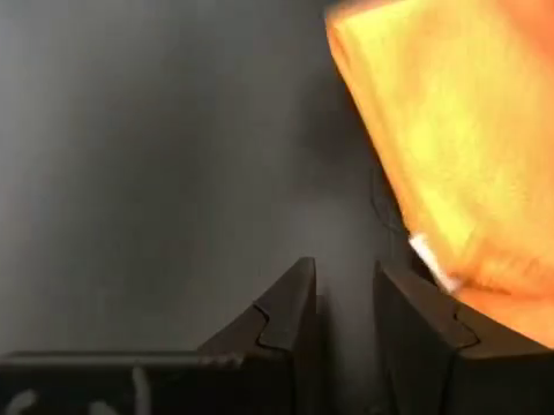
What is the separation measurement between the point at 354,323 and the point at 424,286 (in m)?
0.033

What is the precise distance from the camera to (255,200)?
13.7 cm

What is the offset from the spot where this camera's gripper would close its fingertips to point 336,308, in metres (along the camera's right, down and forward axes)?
(-0.002, 0.010, 0.003)

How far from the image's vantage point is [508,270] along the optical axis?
0.101m

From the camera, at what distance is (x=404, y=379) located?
0.079 meters

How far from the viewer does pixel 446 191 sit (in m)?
0.108

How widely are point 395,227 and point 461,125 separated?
0.038 metres

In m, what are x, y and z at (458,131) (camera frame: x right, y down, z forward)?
(0.057, -0.024, 0.112)

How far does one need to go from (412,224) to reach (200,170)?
0.083 meters

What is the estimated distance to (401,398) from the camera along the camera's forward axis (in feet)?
0.268

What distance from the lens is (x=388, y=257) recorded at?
0.114 m

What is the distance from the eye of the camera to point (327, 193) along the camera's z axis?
0.424ft

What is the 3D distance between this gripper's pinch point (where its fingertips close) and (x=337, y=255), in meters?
0.012

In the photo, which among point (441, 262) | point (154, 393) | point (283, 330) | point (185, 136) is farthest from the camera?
point (185, 136)

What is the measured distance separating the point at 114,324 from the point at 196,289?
29mm

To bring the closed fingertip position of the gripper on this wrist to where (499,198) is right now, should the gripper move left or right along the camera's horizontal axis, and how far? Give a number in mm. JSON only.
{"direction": "right", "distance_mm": 46}

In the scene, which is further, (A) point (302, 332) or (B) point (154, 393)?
(A) point (302, 332)

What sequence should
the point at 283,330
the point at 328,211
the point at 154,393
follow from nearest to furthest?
the point at 154,393 → the point at 283,330 → the point at 328,211

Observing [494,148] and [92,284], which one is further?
[92,284]

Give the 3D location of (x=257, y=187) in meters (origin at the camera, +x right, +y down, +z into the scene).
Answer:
(-0.007, -0.007, 0.139)

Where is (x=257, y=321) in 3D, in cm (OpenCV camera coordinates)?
(-0.3, 2.1, 6.8)

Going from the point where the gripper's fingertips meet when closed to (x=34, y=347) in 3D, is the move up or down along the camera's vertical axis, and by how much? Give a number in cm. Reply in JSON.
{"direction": "down", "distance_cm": 2.7}

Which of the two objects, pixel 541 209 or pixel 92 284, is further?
pixel 92 284

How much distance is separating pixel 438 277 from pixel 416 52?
7.1 centimetres

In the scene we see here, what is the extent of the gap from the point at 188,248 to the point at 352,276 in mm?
58

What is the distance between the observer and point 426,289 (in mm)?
79

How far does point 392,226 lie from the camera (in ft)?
0.384
